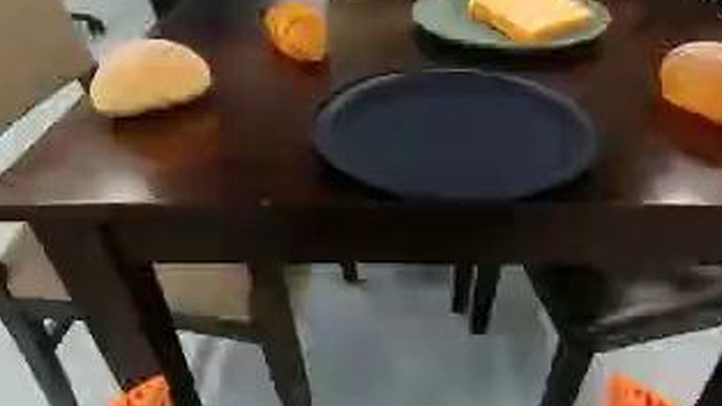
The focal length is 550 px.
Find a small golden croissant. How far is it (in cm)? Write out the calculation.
Pixel: (294, 31)
Edges: (266, 33), (328, 33)
Apparent size = 328 - 266 = 62 px
Physical size ≈ 7.5 cm
Distance = focal length * physical size / apparent size = 550 * 7.5 / 62 = 66.5 cm
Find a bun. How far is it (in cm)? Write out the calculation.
Pixel: (153, 79)
Edges: (88, 88), (205, 62)
Apparent size = sqrt((205 - 88)^2 + (88 - 62)^2) = 120 px
Physical size ≈ 11.1 cm
Distance = focal length * physical size / apparent size = 550 * 11.1 / 120 = 50.9 cm
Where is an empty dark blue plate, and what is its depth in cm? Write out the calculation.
Pixel: (457, 137)
Edges: (312, 134), (598, 134)
Apparent size = 598 - 312 = 286 px
Physical size ≈ 24.5 cm
Distance = focal length * physical size / apparent size = 550 * 24.5 / 286 = 47.1 cm
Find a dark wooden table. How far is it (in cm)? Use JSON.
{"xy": [241, 160], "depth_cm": 47.1}
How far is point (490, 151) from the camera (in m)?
0.473
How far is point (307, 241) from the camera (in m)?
0.443
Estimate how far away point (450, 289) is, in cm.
136.9
